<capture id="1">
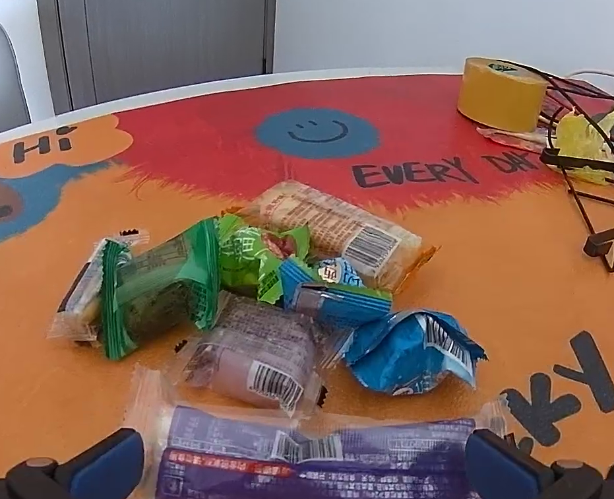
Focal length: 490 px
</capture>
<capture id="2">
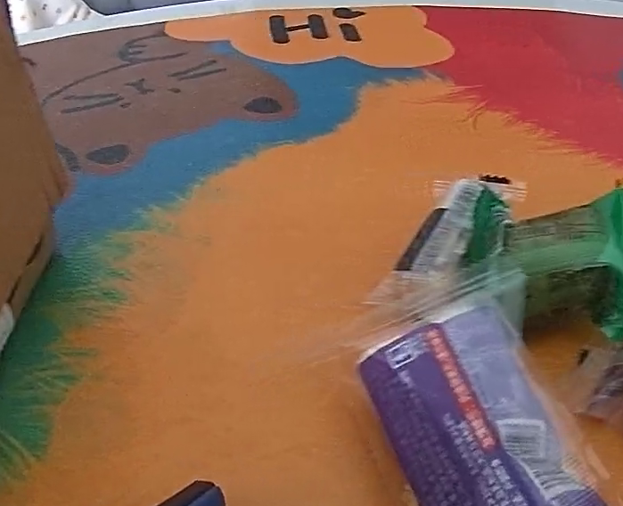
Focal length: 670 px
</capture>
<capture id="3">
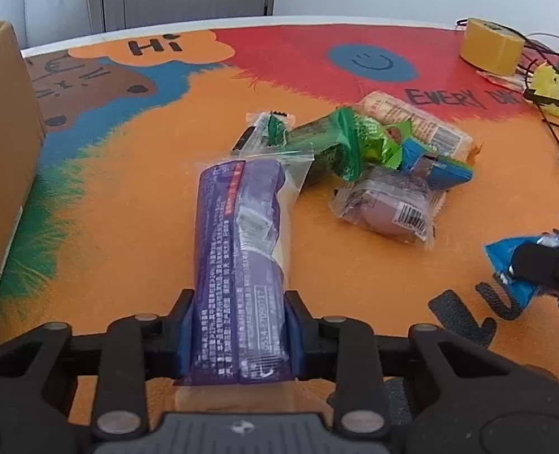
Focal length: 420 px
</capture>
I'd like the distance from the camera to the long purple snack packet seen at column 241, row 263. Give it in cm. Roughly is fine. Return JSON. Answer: {"answer_cm": 14}
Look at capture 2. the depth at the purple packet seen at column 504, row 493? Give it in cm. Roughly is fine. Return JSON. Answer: {"answer_cm": 13}
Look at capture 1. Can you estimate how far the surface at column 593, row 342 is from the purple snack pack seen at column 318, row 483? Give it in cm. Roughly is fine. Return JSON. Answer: {"answer_cm": 17}
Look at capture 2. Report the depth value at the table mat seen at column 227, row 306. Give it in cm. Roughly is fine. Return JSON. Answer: {"answer_cm": 21}
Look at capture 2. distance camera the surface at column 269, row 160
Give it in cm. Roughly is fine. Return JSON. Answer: {"answer_cm": 27}
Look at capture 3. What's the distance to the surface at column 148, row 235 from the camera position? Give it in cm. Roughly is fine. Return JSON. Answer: {"answer_cm": 21}
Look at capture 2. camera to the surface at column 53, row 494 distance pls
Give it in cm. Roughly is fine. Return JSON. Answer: {"answer_cm": 16}
